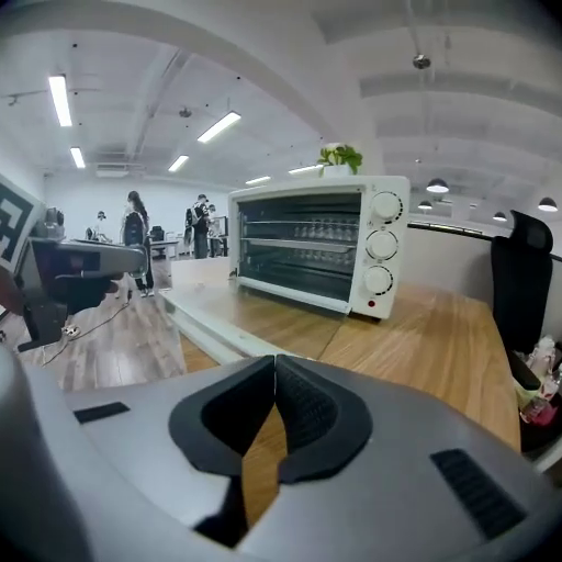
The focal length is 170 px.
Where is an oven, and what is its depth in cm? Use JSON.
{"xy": [321, 246], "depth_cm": 33.5}
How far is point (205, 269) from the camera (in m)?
0.69
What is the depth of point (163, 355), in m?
1.11
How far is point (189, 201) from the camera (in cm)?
535.3
